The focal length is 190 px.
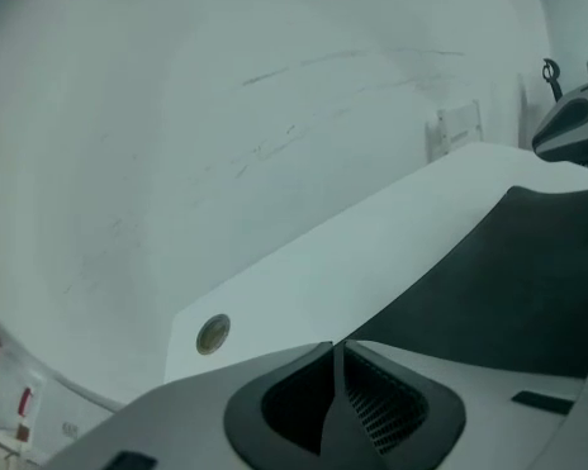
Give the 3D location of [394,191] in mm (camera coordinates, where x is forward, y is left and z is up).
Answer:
(351, -202, 92)

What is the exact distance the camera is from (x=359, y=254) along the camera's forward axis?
0.258 meters

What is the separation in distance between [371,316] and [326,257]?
0.404 feet

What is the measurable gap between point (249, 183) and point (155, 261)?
0.287 metres

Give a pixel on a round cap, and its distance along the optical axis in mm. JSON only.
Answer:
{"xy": [213, 332], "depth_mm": 260}

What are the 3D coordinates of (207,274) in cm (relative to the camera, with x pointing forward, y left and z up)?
(47.3, 22.2, -9.6)

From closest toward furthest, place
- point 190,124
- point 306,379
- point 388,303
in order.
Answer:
point 306,379 < point 388,303 < point 190,124

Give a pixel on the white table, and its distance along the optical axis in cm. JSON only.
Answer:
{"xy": [345, 259], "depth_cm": 26.2}

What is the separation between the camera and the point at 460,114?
51.6cm

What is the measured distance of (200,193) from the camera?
0.411 meters

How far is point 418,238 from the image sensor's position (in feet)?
0.741

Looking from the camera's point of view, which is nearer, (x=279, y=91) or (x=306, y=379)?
(x=306, y=379)

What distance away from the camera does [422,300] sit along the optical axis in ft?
0.507

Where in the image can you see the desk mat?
(535, 271)

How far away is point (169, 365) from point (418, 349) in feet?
1.125

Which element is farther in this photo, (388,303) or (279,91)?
(279,91)

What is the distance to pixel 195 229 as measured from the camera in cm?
43.2

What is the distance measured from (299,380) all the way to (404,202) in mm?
336

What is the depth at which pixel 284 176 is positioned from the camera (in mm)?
461

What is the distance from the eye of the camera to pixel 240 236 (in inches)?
18.61
